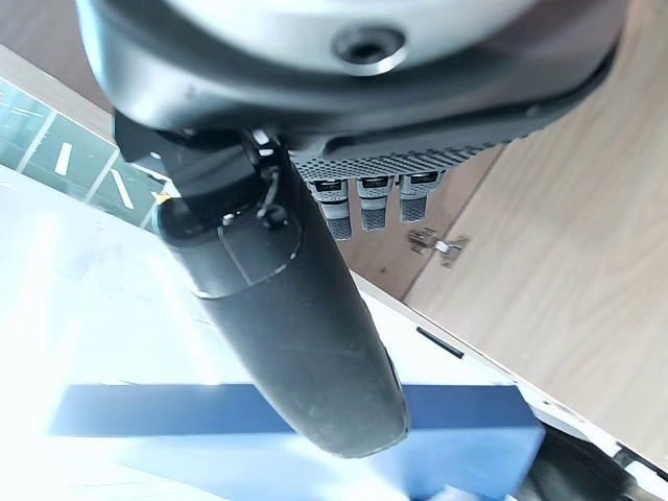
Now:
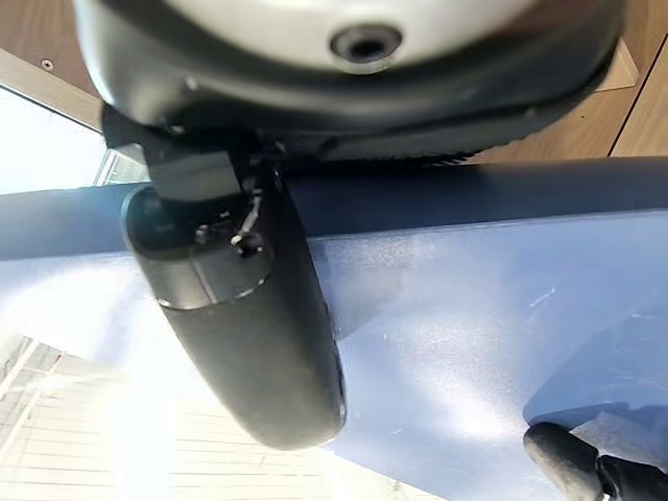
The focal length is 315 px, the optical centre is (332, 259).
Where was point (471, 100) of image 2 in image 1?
on the gripper
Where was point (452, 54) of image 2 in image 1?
on the gripper
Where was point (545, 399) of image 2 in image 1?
hidden
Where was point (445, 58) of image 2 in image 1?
on the gripper
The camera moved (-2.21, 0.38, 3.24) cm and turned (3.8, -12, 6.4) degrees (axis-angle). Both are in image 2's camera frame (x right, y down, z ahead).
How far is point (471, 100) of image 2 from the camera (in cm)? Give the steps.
Same point in image 1: it moves with the camera, so can't triangulate
Depth ≈ 4.9 cm
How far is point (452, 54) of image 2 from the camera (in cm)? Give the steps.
Same point in image 1: it moves with the camera, so can't triangulate
Depth ≈ 4.3 cm
